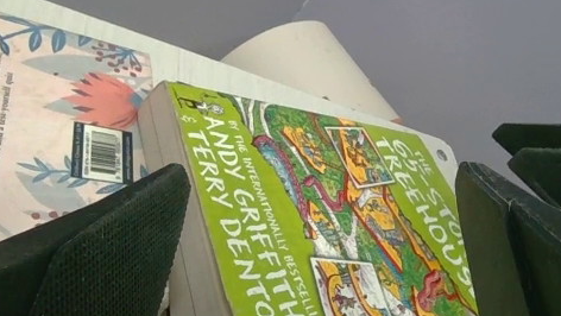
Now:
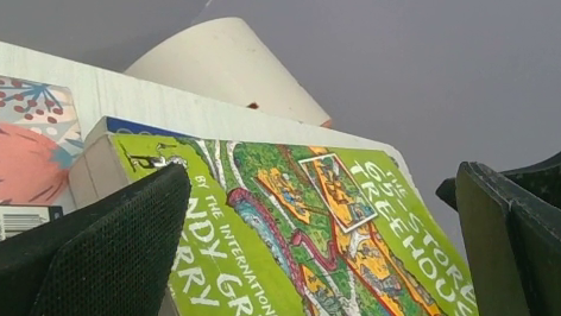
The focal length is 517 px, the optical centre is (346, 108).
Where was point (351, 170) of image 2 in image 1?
[376, 143]
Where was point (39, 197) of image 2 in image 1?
[117, 124]
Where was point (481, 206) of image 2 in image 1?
on the gripper
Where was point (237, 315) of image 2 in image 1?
[245, 218]
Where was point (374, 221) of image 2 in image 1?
[390, 186]
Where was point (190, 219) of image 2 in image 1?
[219, 147]
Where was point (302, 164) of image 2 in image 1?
[328, 130]
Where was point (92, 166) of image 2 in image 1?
[152, 105]
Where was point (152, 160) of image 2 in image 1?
[196, 103]
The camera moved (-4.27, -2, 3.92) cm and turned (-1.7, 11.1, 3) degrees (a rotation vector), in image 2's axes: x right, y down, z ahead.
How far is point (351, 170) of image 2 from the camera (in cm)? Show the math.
Same point in image 1: (376, 143)
Lens distortion: small
With the camera's turn undone = (376, 143) rotated by (1.7, -11.1, -3) degrees = (277, 129)
Disparity in x = 277 - 351 = -74 px
Pixels from centre = 277 - 346 = -69 px
Depth = (focal length × move right - pixels from centre × move ahead) / disparity = (517 × (-4.27) - (-69) × 3.92) / (-74) = (-2207.59 - (-270.48)) / (-74) = -1937.11 / (-74) = 26.2 cm
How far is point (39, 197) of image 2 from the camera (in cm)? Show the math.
Same point in image 1: (117, 124)
Lens distortion: small
With the camera's turn undone = (117, 124) rotated by (1.7, -11.1, -3) degrees = (-15, 126)
Disparity in y = 126 - 197 = -71 px
Pixels from centre = 126 - 108 = 18 px
Depth = (focal length × move down - pixels from centre × move ahead) / disparity = (517 × (-2) - 18 × 3.92) / (-71) = (-1034 - 70.56) / (-71) = -1104.56 / (-71) = 15.6 cm
